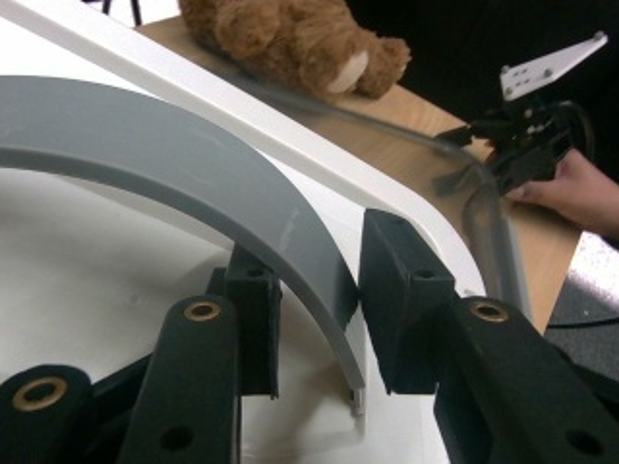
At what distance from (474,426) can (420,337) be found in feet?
0.062

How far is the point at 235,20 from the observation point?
1.478 feet

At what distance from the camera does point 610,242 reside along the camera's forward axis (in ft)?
1.507

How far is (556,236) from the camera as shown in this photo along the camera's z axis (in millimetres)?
468

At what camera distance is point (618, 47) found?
0.928m

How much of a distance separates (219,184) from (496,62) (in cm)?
117.0

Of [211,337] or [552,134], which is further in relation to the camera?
[552,134]

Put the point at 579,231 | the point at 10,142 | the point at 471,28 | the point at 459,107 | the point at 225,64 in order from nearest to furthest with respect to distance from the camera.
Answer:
the point at 10,142 < the point at 579,231 < the point at 225,64 < the point at 471,28 < the point at 459,107

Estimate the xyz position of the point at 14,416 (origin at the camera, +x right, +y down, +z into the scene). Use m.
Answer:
(-0.036, 0.022, 0.048)

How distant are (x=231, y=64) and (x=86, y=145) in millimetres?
518

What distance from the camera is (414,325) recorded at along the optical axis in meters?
0.080

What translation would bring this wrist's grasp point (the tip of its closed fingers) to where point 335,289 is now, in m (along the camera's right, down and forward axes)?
(0.003, 0.005, -0.021)

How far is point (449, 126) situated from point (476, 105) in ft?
2.218

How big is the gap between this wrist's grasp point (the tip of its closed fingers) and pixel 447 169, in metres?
0.363

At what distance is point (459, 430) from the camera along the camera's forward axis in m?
0.071

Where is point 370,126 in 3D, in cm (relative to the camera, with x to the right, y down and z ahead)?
(6.4, -11.2, 45.2)

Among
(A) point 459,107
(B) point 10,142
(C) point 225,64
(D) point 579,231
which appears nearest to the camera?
(B) point 10,142

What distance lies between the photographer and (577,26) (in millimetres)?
940

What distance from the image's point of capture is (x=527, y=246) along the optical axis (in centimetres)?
44.7

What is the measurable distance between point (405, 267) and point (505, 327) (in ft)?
0.064

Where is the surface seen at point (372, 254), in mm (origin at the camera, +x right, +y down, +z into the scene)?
(14, 5, 98)

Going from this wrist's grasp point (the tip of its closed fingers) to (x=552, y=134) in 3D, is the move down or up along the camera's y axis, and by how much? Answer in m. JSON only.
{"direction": "up", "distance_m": 0.099}

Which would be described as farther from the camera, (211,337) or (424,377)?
(424,377)

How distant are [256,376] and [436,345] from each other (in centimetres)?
3.5

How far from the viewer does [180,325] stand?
0.215 ft

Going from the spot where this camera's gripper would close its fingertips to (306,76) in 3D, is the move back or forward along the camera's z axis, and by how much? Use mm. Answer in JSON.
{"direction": "forward", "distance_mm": 305}

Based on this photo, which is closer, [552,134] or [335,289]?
[335,289]
